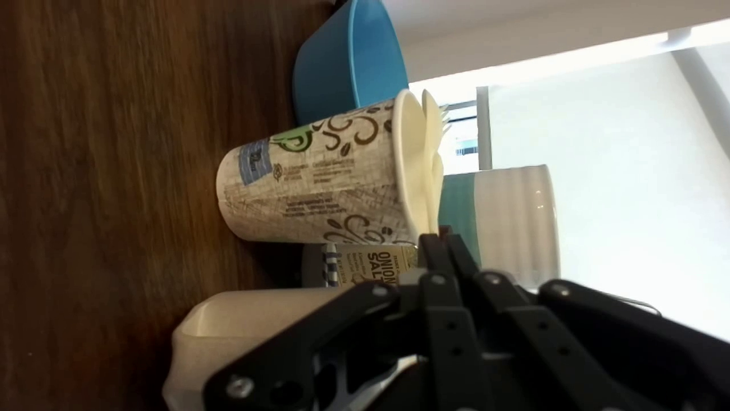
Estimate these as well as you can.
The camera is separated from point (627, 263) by 1.091 m.
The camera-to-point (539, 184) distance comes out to 0.398 m.
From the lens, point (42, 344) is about 0.153 m away.
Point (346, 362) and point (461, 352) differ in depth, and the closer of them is point (461, 352).
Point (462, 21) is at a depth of 1.686 m.
